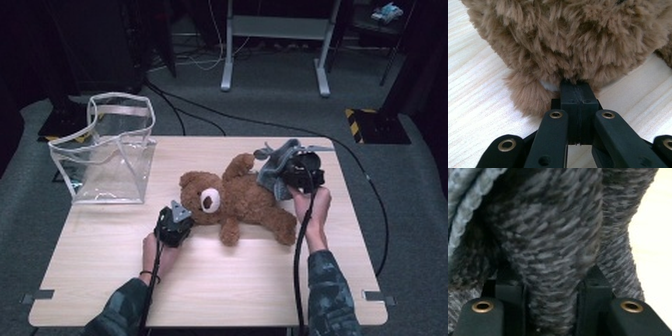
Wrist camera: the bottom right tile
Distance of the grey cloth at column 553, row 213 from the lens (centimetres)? about 6.9 centimetres
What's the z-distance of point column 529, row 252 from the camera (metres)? about 0.073 metres
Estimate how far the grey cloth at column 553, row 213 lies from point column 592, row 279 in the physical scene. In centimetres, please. about 2.5 centimetres
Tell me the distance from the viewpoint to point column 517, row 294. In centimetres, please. about 7.7 centimetres
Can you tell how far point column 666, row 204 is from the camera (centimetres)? about 31.5 centimetres
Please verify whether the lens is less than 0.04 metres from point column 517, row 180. no
